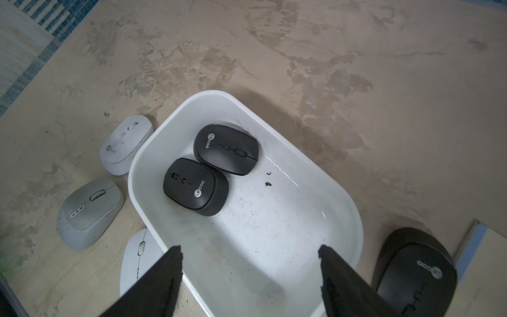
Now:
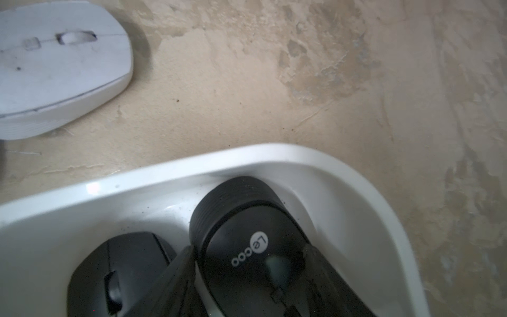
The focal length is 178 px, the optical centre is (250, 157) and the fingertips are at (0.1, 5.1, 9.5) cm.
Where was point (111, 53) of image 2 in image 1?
[144, 124]
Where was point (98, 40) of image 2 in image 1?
[138, 123]
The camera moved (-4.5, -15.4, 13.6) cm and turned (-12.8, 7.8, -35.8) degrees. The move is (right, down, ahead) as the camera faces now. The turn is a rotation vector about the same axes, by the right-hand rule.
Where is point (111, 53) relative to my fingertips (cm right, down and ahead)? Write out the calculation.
Same point in image 1: (144, 124)
Lens distortion: small
Without the rotation = (144, 124) rotated by (12.8, -7.8, 35.8) degrees = (157, -1)
Shift in y = -1 - 53 = -54 px
Pixels from centre = -1 - 157 = -158 px
Depth = (focal length * move down - pixels from centre * move ahead) / shift = (178 * (-15.4) - (-158) * 13.6) / (-54) = (-2741.2 - (-2148.8)) / (-54) = -592.4 / (-54) = 11.0 cm
Right of the camera ~ -8.7 cm
Down from the camera ~ -6.0 cm
From the fingertips = (right, down, depth) - fingertips = (-8.7, -6.0, 11.0) - (0.1, 5.1, 9.5) = (-8.8, -11.1, 1.5) cm
Would closing now pinch that exact spot? no
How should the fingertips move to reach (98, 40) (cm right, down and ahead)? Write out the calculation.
Same point in image 1: (138, 123)
Lens distortion: small
Without the rotation = (138, 123) rotated by (12.8, -7.8, 35.8) degrees = (151, -8)
Shift in x = 151 - 98 = 53 px
Pixels from centre = 151 - 250 = -99 px
Depth = (focal length * move right - pixels from centre * move ahead) / shift = (178 * (-4.5) - (-99) * 13.6) / 53 = (-801 - (-1346.4)) / 53 = 545.4 / 53 = 10.3 cm
Right of the camera ~ -8.8 cm
Down from the camera ~ -6.3 cm
From the fingertips = (right, down, depth) - fingertips = (-8.8, -6.3, 10.3) - (0.1, 5.1, 9.5) = (-8.9, -11.4, 0.8) cm
Would closing now pinch that exact spot? no
